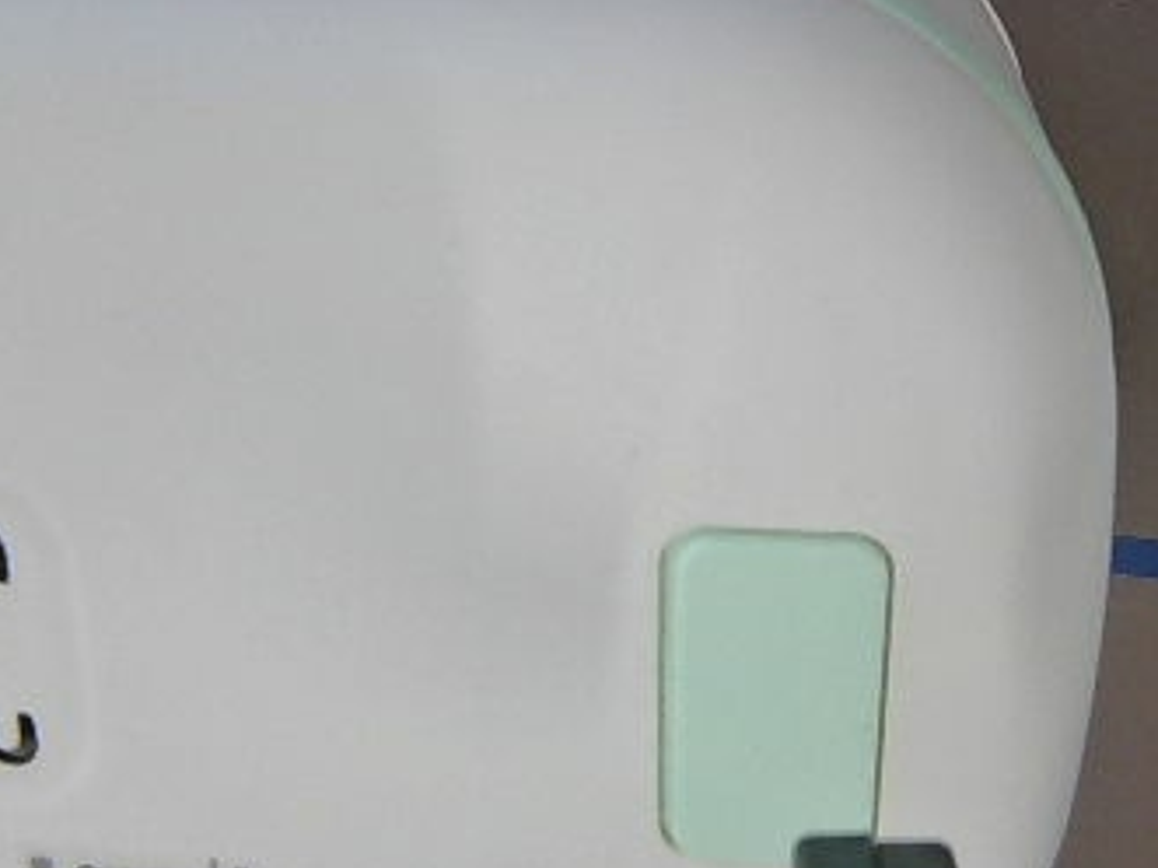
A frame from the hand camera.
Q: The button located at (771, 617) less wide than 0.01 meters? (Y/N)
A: N
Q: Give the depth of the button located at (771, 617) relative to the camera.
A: 180 millimeters
